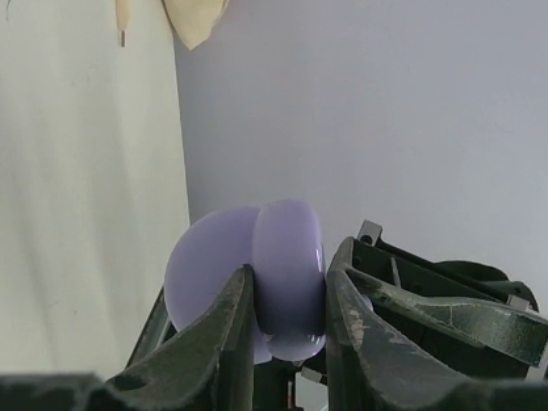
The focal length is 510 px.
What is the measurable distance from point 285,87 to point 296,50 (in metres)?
0.05

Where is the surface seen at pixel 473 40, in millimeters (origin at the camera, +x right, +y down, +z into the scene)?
(266, -221, 669)

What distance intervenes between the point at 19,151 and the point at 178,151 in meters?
0.38

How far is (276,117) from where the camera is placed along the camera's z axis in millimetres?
725

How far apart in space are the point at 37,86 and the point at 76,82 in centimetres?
5.6

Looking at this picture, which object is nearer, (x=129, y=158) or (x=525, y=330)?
(x=525, y=330)

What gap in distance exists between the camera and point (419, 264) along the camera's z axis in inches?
9.33

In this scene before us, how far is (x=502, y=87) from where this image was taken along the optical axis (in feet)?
2.26

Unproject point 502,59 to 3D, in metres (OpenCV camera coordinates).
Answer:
(0.308, -0.197, 0.675)

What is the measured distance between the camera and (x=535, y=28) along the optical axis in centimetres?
65.7

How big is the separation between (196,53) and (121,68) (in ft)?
0.86

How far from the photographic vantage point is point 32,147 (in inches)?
12.00

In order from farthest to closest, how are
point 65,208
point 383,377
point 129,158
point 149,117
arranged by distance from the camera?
1. point 149,117
2. point 129,158
3. point 65,208
4. point 383,377

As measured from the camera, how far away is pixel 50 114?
327 mm

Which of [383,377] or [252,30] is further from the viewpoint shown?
[252,30]

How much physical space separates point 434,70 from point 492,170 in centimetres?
17.3

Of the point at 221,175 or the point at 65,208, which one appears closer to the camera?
the point at 65,208

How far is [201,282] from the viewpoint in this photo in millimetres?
161

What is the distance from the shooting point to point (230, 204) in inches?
30.68

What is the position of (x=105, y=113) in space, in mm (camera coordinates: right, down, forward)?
(-135, -74, 418)

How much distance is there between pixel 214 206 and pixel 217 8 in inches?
11.49

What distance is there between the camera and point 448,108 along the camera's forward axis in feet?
2.31

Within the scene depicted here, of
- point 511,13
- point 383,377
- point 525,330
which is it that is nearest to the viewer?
point 383,377
